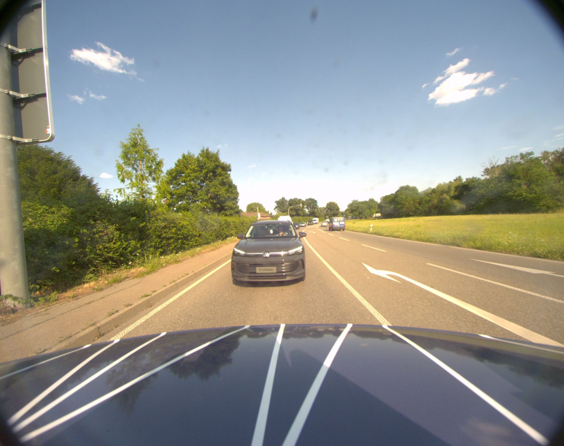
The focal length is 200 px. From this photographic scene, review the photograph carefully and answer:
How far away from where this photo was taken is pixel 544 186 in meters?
40.6

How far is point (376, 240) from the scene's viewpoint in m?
15.1

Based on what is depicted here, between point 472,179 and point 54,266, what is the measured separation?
90057mm

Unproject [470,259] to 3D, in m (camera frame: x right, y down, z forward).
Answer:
(7.09, 1.31, 7.51)

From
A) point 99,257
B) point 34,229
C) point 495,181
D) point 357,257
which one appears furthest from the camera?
point 495,181

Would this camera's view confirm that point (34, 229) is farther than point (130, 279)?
No

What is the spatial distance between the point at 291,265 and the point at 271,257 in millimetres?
463

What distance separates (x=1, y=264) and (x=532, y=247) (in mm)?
15029

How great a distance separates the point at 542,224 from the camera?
51.7 feet

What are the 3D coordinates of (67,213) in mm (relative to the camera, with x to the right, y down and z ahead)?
(-5981, -324, 5502)

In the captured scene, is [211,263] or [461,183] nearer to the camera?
[211,263]

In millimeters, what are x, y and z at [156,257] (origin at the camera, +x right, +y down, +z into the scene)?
(-4732, 1209, 7432)

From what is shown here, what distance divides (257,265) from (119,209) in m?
6.41

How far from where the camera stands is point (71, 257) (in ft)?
15.9

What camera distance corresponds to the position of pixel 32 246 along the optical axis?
13.4 feet

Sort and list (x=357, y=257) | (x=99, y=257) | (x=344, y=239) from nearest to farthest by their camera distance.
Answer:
(x=99, y=257) → (x=357, y=257) → (x=344, y=239)

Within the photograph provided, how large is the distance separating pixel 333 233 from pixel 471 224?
44.5ft

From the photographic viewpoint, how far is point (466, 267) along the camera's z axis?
6402 mm

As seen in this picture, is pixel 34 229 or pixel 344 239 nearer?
pixel 34 229

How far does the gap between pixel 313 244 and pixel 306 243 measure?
876 millimetres

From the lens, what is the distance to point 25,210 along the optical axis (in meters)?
10.7

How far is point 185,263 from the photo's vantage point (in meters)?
8.18

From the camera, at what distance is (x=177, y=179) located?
78.5 feet
